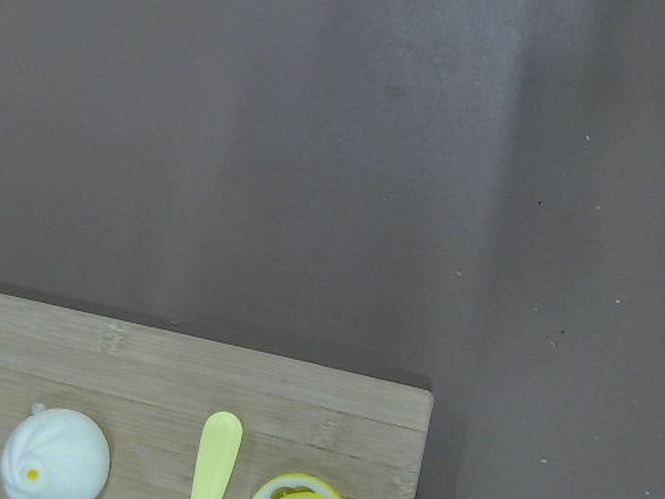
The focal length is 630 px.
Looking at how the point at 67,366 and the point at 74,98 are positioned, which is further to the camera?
the point at 74,98

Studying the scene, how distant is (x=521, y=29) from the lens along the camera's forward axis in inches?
14.50

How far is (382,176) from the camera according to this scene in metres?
0.370

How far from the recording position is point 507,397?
0.356 metres

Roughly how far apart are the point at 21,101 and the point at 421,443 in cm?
32.3

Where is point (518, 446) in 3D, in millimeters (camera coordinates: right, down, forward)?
(103, 109, 353)

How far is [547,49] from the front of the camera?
1.201ft

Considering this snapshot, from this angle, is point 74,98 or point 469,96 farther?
point 74,98

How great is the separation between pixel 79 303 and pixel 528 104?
0.291 m

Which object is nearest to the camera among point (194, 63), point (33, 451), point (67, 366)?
point (33, 451)

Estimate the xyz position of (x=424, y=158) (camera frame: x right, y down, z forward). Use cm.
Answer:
(5.3, -5.2, 36.9)

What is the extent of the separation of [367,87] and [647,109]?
0.155 metres

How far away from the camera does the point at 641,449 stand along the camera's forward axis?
34.8 cm

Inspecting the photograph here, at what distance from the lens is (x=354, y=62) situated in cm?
37.6

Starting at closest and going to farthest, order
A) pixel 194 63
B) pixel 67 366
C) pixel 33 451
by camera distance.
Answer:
pixel 33 451
pixel 67 366
pixel 194 63

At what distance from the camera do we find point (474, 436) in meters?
0.356

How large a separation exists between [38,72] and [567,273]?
34.4 cm

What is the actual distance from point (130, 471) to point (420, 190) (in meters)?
0.233

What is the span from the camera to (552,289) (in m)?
0.357

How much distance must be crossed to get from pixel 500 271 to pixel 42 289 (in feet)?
0.911

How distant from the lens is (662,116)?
358 millimetres

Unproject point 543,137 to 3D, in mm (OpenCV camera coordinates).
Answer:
(118, -63, 363)
